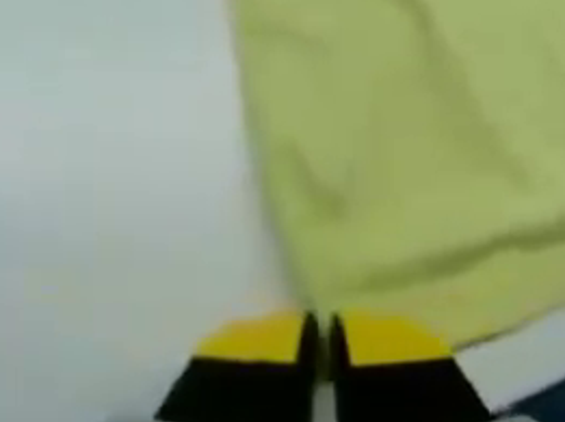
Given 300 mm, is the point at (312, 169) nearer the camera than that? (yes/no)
yes
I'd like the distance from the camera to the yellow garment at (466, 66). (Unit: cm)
about 16.1 cm
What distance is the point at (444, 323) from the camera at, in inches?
about 5.6 in
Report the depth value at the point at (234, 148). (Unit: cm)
about 13.6 cm
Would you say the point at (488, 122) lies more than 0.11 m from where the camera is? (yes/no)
yes
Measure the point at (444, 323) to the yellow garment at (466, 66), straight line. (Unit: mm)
about 97 mm
